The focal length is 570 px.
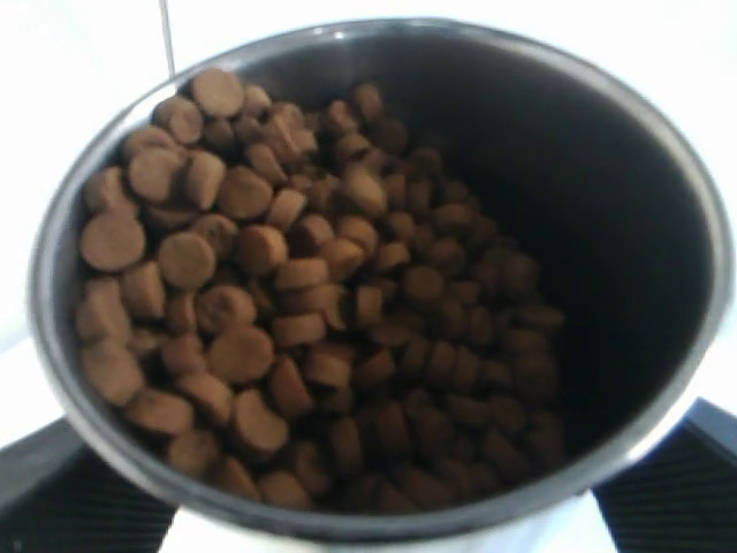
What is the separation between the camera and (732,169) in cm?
29.2

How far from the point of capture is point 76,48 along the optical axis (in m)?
0.326

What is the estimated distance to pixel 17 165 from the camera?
28.9 cm

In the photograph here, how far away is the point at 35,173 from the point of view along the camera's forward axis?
29.8 cm

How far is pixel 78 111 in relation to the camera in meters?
0.327

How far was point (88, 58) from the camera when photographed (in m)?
0.334

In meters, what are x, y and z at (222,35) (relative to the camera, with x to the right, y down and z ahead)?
(-0.096, -0.144, 0.379)

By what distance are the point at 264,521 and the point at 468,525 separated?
0.062 ft

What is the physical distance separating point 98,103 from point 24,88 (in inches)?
1.97

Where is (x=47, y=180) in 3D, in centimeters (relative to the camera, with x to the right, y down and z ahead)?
(-17.0, -3.9, 30.5)

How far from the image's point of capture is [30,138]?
0.970 feet

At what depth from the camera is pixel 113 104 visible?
35.2cm

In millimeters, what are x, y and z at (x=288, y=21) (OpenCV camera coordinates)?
(-50, -146, 359)

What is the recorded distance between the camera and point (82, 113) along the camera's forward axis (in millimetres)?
328
